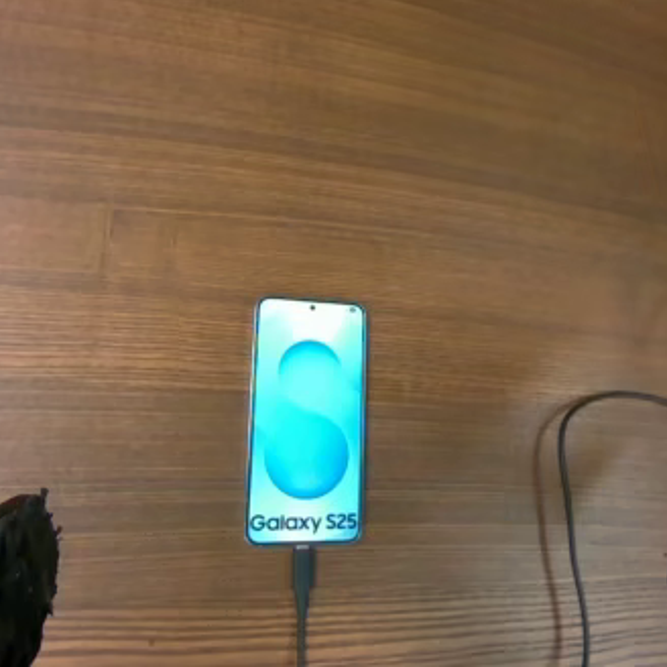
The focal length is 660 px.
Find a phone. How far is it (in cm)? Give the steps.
Location: (308, 350)
Edges: (304, 541), (310, 301)
Apparent size = √((310 - 304)² + (541 - 301)²) = 240 px
Physical size ≈ 14.3 cm
Depth = focal length × physical size / apparent size = 660 × 14.3 / 240 = 39.3 cm
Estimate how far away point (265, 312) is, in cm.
40.4
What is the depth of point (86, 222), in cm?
38.4
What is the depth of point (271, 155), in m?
0.430
